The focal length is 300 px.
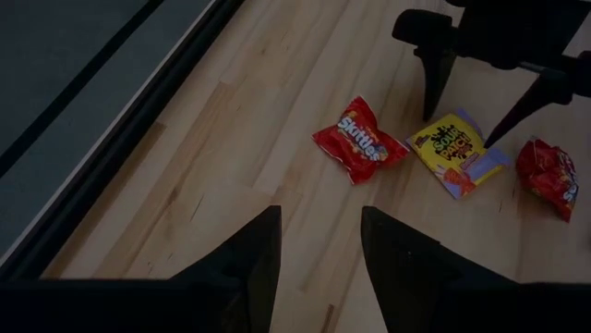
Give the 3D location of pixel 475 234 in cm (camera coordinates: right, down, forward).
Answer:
(16.8, 6.2, 28.1)

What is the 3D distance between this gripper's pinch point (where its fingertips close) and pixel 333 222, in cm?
17.8

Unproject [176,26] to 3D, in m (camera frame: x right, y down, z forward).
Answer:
(-0.637, -0.753, 1.565)

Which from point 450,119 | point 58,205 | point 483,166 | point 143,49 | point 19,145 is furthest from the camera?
point 143,49

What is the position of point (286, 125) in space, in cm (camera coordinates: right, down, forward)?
(-1.2, -4.8, 32.6)

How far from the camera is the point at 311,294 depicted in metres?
0.257

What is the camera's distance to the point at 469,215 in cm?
29.0

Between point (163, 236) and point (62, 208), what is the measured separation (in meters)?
0.095

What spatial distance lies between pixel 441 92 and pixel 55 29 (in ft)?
6.430

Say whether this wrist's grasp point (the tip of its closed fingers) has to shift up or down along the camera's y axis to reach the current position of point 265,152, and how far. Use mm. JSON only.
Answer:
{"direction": "up", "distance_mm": 37}

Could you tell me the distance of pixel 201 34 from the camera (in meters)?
0.361

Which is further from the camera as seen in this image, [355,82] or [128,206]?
[355,82]

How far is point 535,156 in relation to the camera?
0.967 ft

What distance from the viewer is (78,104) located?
1.346 metres

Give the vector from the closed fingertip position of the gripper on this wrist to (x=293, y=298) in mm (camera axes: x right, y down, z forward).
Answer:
(-14, 91, 145)

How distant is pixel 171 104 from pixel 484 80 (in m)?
0.370

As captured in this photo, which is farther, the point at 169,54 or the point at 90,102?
the point at 90,102

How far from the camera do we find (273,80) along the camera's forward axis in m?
0.351

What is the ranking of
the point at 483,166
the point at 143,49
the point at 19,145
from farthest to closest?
the point at 143,49, the point at 19,145, the point at 483,166

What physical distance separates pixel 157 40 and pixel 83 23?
420 mm

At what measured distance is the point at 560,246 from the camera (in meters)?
0.279

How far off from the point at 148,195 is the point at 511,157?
1.233 ft

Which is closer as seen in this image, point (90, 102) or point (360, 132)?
point (360, 132)

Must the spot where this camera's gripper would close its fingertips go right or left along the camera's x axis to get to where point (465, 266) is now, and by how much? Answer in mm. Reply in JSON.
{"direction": "right", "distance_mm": 26}

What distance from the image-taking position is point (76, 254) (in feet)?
0.868

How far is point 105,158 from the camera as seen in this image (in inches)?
11.49

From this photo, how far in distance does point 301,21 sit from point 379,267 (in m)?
0.378
